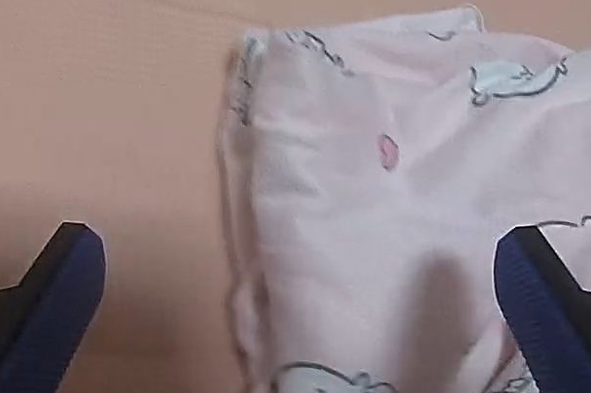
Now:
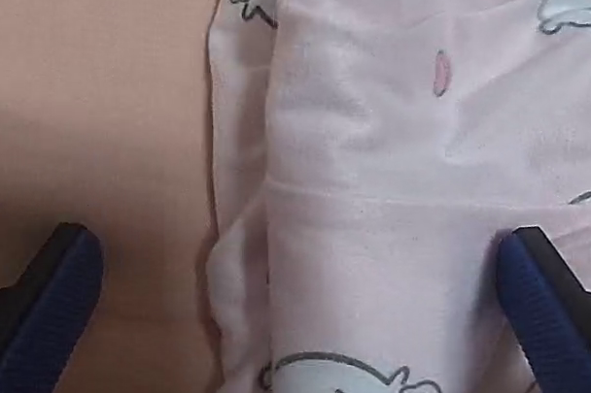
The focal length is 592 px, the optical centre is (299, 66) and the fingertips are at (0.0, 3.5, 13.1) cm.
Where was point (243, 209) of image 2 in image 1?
[250, 264]
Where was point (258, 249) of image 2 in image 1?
[263, 293]
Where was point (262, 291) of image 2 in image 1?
[267, 323]
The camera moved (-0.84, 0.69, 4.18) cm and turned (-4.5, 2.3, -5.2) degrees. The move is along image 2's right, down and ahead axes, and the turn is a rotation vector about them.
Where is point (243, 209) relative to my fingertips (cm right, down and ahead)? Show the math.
In image 1: (250, 264)
Lens distortion: too large to triangulate
Estimated depth ≈ 14.9 cm
Right of the camera = (x - centre x) * depth / focal length = (243 - 299) * 14.9 / 592 = -1.4 cm
Down from the camera = (y - centre y) * depth / focal length = (209 - 66) * 14.9 / 592 = 3.6 cm
Offset = (right, down, depth) - fingertips = (-1.4, 3.6, 14.9) - (0.0, 3.5, 13.1) = (-1.4, 0.1, 1.8) cm
Is that point where the fingertips would close? no
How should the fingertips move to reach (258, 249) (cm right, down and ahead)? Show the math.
In image 1: (263, 293)
Lens distortion: too large to triangulate
Estimated depth ≈ 13.7 cm
Right of the camera ≈ -1.0 cm
Down from the camera ≈ 4.4 cm
Offset = (right, down, depth) - fingertips = (-1.0, 4.4, 13.7) - (0.0, 3.5, 13.1) = (-1.0, 0.9, 0.6) cm
Is that point where the fingertips would close? maybe
